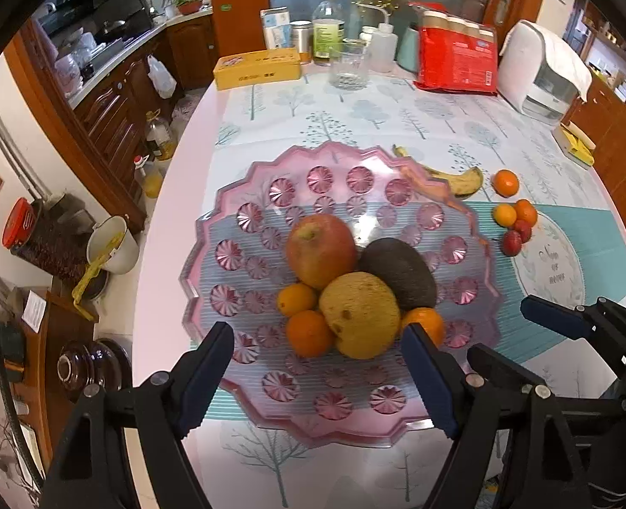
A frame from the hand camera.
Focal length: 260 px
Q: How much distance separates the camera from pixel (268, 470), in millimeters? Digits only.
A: 179
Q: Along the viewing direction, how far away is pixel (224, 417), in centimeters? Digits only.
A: 20.2
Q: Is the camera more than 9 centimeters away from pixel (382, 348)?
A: Yes.
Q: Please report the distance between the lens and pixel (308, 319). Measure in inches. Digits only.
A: 7.8
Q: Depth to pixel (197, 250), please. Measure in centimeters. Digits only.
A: 20.9
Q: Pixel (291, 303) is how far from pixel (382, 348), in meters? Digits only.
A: 0.085
